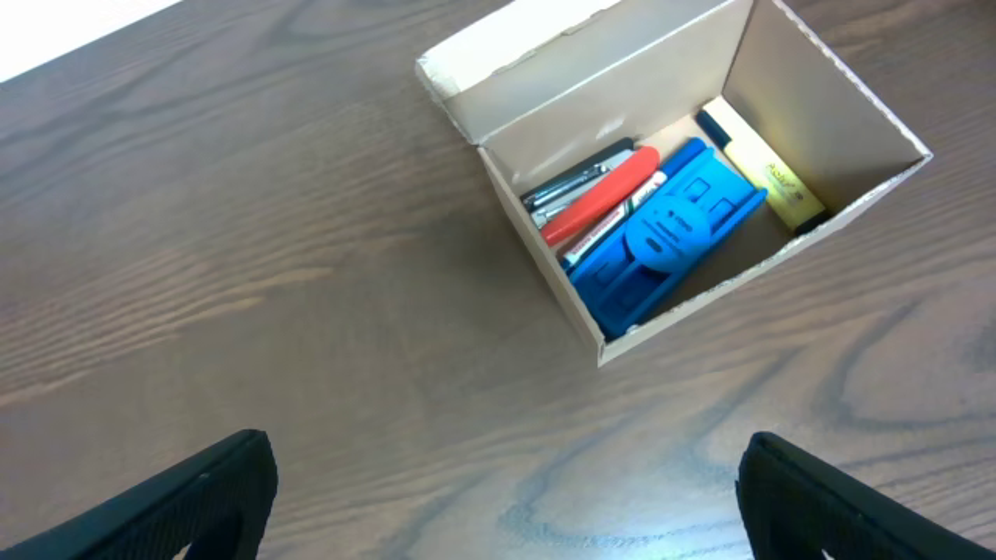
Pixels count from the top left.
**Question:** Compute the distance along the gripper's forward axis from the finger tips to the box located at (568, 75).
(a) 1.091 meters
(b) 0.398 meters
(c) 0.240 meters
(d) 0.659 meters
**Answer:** c

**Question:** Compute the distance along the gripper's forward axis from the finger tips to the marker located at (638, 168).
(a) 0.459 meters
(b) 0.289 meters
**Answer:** b

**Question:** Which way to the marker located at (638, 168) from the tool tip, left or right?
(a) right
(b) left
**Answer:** a

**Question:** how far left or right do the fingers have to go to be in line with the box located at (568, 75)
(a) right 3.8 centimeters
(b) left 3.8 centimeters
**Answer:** a

